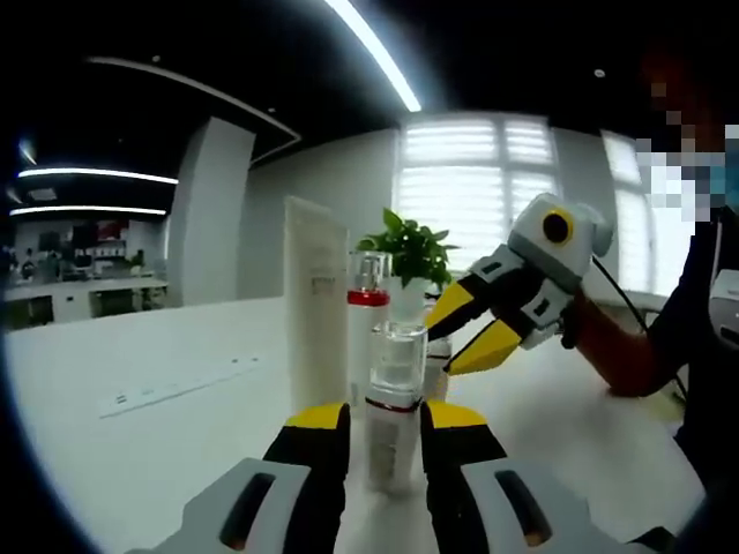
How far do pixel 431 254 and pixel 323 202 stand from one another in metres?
2.332

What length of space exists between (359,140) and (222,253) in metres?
2.110

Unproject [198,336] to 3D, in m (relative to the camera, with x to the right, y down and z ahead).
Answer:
(-0.385, 0.096, 0.404)

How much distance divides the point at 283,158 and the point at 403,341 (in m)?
3.934

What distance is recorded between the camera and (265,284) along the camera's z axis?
325.9 centimetres

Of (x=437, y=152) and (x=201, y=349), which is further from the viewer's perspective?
(x=437, y=152)

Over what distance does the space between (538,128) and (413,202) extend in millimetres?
1715

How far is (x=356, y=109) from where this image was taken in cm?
238.1

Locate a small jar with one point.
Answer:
(435, 372)

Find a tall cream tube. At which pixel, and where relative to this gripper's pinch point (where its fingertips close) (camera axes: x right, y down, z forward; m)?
[315, 302], offset (-0.033, -0.044, 0.006)

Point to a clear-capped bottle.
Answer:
(395, 398)

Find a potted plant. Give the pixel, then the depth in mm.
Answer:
(412, 248), 879 mm

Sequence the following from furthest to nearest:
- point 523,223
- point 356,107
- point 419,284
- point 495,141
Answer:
point 356,107, point 495,141, point 419,284, point 523,223

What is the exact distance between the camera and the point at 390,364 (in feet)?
0.385

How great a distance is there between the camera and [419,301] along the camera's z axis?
3.041ft

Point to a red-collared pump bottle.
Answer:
(368,329)

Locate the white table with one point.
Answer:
[150,439]

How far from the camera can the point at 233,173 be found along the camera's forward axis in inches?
87.14

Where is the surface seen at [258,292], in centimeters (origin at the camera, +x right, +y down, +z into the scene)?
(-182.9, 2.7, 333.0)

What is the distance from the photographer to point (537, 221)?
0.174m

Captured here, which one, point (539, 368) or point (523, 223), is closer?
point (523, 223)

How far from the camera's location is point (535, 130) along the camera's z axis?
1831 mm

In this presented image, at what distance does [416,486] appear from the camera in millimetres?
136
